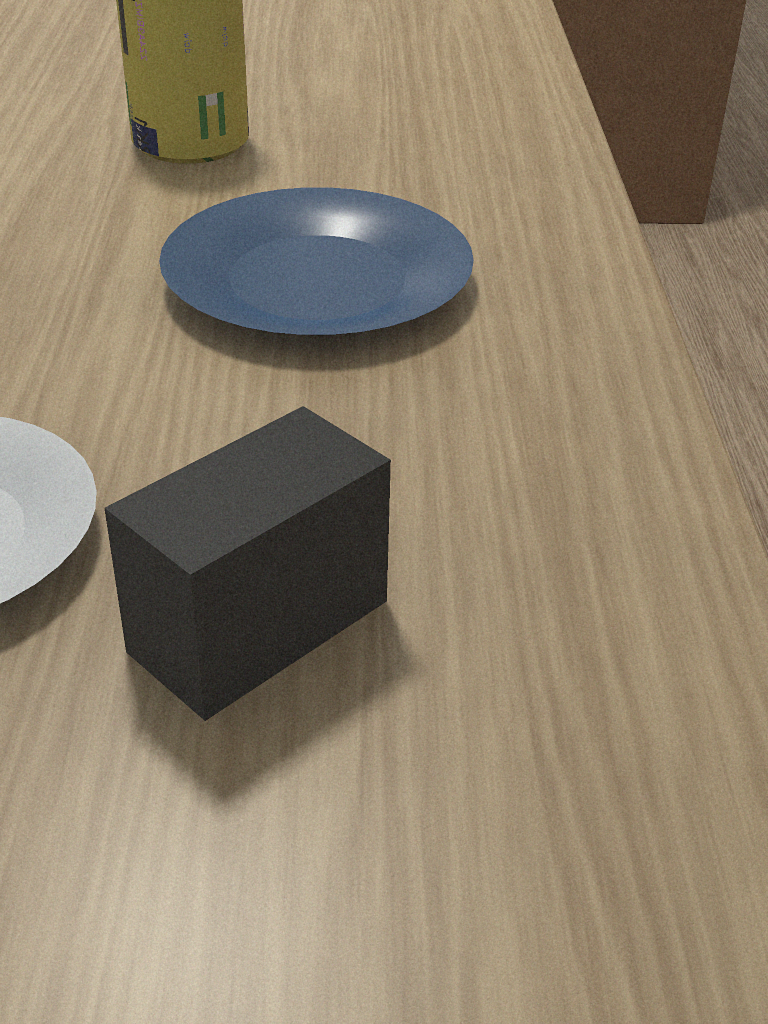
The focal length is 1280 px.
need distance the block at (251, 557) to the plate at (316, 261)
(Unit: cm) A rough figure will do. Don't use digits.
Thirty-six centimetres.
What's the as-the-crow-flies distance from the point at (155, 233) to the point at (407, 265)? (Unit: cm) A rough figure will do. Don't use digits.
Seventeen centimetres.
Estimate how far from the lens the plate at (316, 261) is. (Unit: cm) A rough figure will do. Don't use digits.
Seventy-eight centimetres.
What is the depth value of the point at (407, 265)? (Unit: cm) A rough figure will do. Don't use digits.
Seventy-eight centimetres.
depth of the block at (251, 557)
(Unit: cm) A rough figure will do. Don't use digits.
Forty-seven centimetres.
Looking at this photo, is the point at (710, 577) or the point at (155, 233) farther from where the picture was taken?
The point at (155, 233).
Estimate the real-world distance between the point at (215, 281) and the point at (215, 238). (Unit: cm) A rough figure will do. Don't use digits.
Five centimetres.
